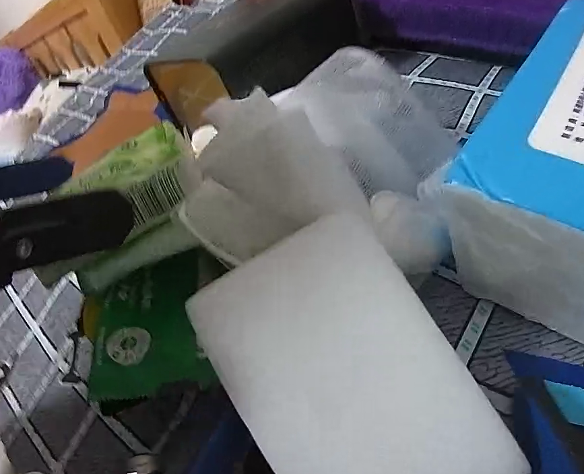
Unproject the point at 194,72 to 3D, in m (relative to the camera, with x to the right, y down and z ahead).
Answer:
(-0.054, -0.085, 0.201)

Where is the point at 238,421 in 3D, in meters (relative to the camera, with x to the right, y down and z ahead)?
(-0.015, 0.046, 0.098)

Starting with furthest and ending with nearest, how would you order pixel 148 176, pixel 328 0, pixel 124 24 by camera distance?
pixel 124 24, pixel 328 0, pixel 148 176

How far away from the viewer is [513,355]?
11.4 centimetres

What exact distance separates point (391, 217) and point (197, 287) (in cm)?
7.5

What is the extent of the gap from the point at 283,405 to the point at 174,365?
0.050 m

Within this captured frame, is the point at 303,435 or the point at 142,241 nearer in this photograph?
the point at 303,435

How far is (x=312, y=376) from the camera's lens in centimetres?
9.3

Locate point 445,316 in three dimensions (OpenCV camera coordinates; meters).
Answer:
(0.051, 0.027, 0.131)

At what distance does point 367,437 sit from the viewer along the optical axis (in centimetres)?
8.4

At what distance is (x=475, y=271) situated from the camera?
0.394ft

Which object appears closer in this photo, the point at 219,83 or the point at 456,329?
the point at 456,329

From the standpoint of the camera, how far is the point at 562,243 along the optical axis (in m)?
0.084

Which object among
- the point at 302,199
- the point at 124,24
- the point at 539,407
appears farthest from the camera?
the point at 124,24

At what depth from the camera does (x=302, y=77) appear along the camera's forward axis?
229 millimetres

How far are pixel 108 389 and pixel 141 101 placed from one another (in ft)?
0.949

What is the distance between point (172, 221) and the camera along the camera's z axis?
0.460ft

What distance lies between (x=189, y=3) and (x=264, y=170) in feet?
2.904

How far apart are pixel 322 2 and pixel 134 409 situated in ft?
0.760

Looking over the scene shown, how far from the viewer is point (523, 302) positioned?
0.372ft

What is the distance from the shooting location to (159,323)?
0.456 feet

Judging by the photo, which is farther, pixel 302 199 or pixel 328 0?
pixel 328 0

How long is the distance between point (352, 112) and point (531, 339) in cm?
10.3
